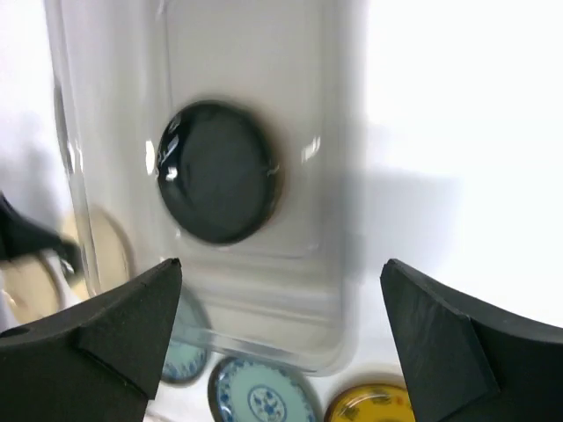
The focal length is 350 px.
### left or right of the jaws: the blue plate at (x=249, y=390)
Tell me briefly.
To bring the tool in line with the blue plate at (x=249, y=390), nudge it left.

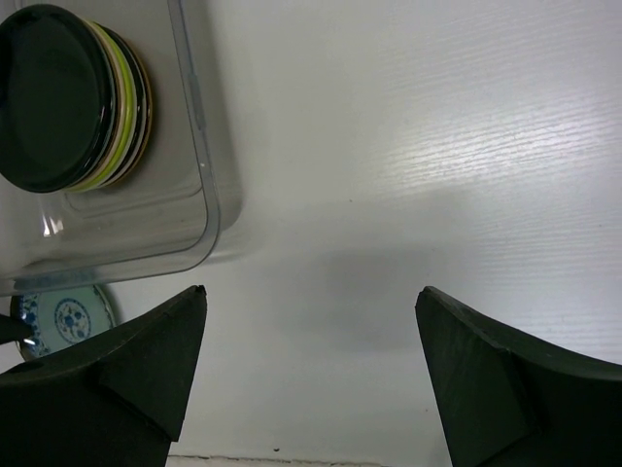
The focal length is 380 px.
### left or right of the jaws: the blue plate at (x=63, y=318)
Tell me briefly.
To bring the tool in line with the blue plate at (x=63, y=318), nudge it left.

